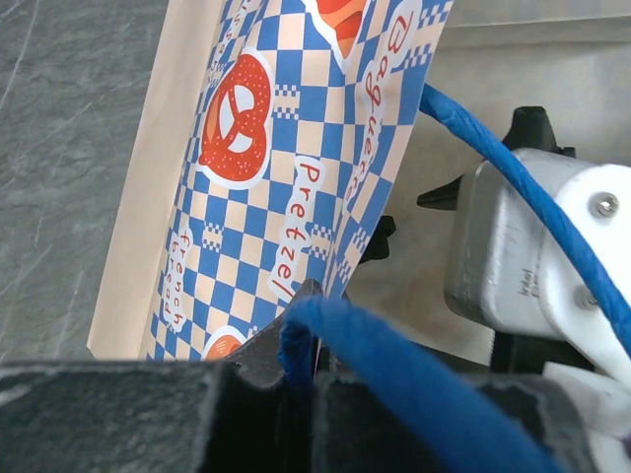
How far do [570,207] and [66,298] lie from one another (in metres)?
0.441

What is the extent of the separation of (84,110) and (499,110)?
0.413 metres

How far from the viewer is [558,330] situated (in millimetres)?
89

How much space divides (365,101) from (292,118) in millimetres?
38

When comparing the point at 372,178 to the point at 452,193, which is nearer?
the point at 372,178

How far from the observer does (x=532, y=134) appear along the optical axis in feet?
0.471

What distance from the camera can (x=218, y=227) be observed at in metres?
0.184

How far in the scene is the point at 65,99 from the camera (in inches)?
18.33

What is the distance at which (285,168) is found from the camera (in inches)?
6.34

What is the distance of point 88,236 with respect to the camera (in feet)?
1.415

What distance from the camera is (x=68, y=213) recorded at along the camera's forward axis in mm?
435

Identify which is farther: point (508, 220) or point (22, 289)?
point (22, 289)

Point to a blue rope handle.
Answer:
[371, 355]

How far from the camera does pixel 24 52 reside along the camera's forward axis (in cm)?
47.6

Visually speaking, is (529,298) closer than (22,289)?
Yes

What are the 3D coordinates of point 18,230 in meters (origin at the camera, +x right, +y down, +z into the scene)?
(-0.287, -0.006, 0.428)

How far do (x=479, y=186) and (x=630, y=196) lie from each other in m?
0.032

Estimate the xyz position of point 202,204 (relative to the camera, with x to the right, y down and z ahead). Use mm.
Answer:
(-48, -14, 188)
